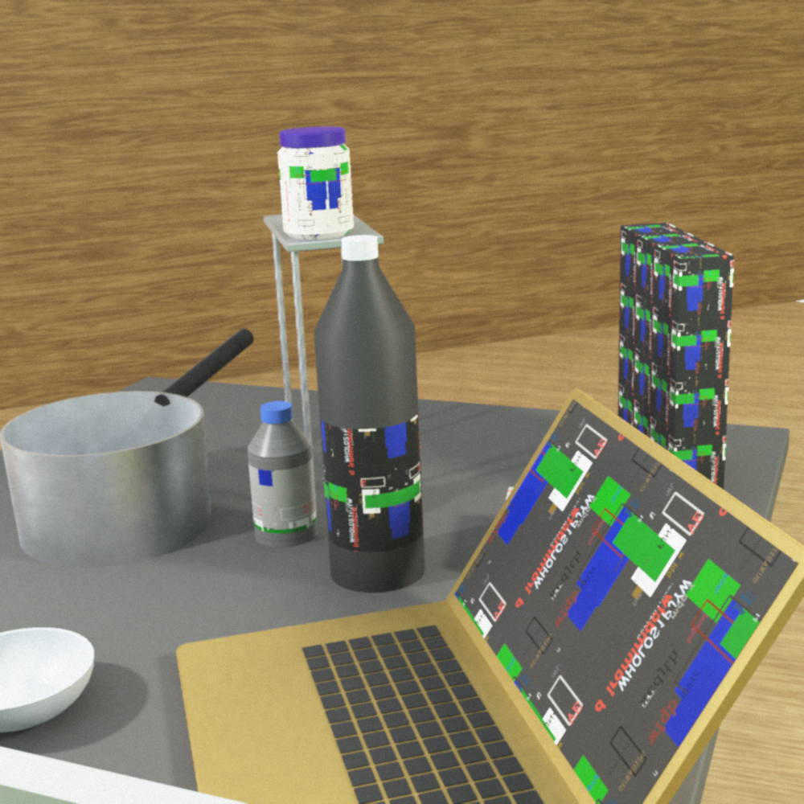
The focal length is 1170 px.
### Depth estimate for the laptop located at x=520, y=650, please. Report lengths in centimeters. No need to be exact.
~87 centimetres

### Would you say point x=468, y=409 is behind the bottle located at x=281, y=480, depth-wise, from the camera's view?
Yes

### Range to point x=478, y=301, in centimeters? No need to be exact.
~467 centimetres

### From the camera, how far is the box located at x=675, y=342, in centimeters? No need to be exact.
~110 centimetres

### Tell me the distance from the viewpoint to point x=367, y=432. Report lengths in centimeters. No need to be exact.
~100 centimetres

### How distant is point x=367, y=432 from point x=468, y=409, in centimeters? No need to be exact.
~54 centimetres

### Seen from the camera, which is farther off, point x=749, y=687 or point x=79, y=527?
Point x=749, y=687

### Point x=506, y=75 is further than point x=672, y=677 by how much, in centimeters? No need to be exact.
~373 centimetres

